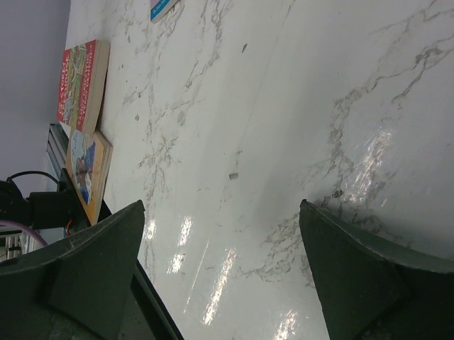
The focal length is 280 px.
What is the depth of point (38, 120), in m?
0.671
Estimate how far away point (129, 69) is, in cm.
33.5
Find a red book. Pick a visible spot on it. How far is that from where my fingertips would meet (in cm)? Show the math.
Where the fingertips would meet: pixel (222, 209), depth ≈ 14.9 cm
Red book: pixel (84, 66), depth ≈ 41.0 cm
Forward = object depth - fingertip depth = 41.0 - 14.9 = 26.1 cm
Right of the fingertips ≈ -21.0 cm
Down from the fingertips ≈ -17.6 cm
Straight-line distance = √(forward² + right² + down²) = √(26.1² + (-21.0)² + (-17.6)²) = 37.8 cm
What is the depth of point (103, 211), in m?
0.397
